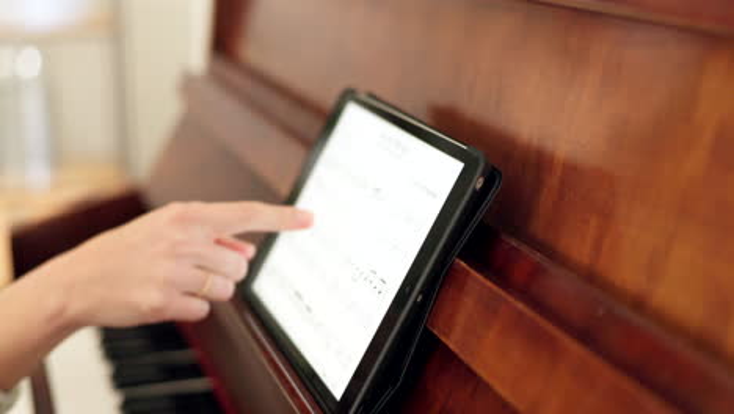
The z-distance from the camera to the black piano key seen at (152, 374) is 33 inches.
